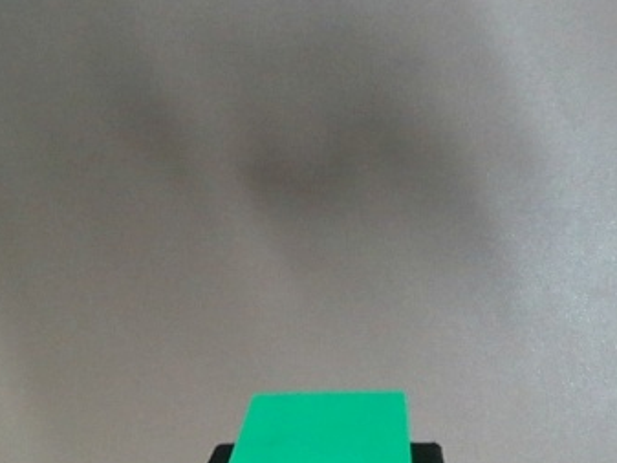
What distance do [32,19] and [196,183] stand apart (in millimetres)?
111

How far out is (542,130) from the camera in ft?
0.954

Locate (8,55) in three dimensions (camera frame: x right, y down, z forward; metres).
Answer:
(-0.142, -0.084, 0.349)

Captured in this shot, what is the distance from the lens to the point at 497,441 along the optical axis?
31.2 centimetres

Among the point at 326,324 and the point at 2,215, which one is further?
the point at 2,215

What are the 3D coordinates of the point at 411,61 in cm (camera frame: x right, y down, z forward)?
(4.4, -7.3, 30.1)

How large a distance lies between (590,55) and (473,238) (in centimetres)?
9.1

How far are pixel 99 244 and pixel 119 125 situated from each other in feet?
0.190

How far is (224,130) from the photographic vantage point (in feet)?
1.071

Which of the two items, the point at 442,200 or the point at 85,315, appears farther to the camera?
the point at 85,315

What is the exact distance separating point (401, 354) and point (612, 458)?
0.337ft

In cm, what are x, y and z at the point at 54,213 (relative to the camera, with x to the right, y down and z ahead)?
(-12.2, -0.9, 35.3)

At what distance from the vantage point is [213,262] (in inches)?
13.21

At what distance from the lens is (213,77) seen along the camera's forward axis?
0.325 metres

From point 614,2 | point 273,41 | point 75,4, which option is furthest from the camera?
point 75,4

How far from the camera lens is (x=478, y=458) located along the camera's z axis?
31.5 cm

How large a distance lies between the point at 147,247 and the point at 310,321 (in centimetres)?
8.5

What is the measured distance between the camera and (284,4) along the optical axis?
0.313 meters

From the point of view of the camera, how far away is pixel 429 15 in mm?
297

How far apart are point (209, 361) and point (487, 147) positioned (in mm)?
163

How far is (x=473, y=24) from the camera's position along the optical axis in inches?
11.54

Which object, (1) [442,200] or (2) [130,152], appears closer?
(1) [442,200]

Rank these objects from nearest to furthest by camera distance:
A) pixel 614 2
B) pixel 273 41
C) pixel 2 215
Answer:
pixel 614 2
pixel 273 41
pixel 2 215
